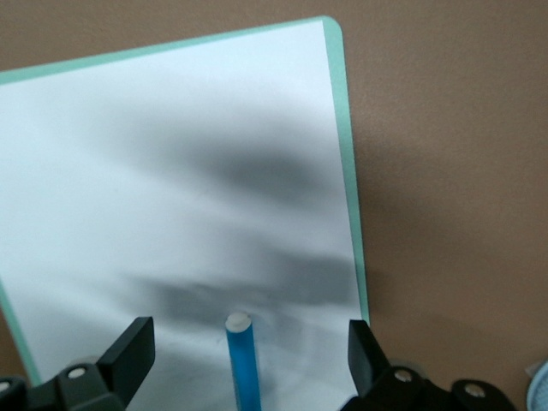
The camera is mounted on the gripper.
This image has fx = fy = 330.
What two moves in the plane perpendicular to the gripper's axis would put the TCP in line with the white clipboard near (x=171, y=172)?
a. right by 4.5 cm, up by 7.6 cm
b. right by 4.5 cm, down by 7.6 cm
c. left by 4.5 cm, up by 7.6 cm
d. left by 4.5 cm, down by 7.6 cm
c. left by 4.5 cm, up by 7.6 cm
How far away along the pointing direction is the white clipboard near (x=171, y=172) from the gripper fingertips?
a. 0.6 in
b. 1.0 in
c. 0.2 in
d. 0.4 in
b. 1.0 in
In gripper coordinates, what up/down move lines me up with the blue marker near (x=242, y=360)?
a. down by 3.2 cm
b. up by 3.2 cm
a. down by 3.2 cm
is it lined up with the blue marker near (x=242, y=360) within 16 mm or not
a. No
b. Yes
a. No
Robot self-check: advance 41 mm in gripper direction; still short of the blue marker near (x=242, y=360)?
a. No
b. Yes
a. No
